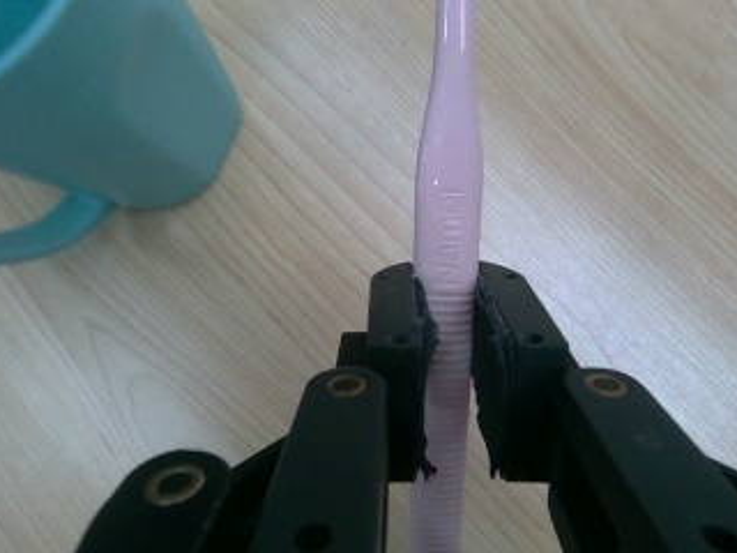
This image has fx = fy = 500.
Input: Depth-wise, how much farther is the spot at (355, 100) than the handle at (447, 335) (cm)?
Output: 10.8 cm
Input: In this image, which is closer: the spot at (500, 307) or the mug at (74, 104)?
Output: the spot at (500, 307)
Input: Estimate how far the mug at (74, 104) lies from the handle at (447, 335) in the physical scene. Use cm.
Output: 10.5 cm
Input: How much greater is the camera distance to the spot at (284, 376) than to the spot at (583, 503) (cm)?
Output: 12.8 cm
Input: i need the depth for the spot at (523, 72)
Use cm.
Output: 19.6 cm
